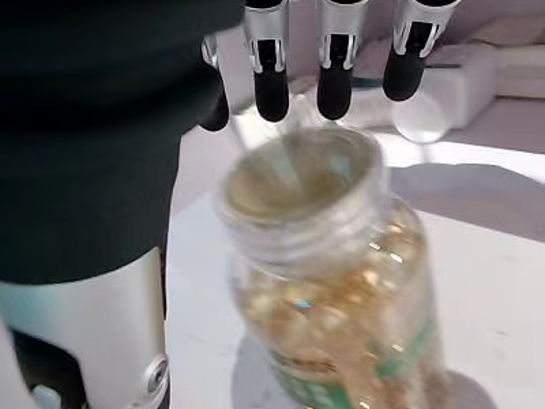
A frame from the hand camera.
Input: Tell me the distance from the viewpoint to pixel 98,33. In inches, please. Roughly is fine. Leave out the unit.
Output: 2
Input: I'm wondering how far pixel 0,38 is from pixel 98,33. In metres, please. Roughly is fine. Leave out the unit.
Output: 0.01
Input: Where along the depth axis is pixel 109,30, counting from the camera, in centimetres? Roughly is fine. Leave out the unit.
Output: 5
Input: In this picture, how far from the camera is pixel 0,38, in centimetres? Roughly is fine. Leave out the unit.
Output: 4
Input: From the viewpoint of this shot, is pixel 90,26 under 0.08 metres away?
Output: Yes.
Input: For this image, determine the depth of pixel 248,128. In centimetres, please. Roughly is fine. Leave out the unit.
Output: 29
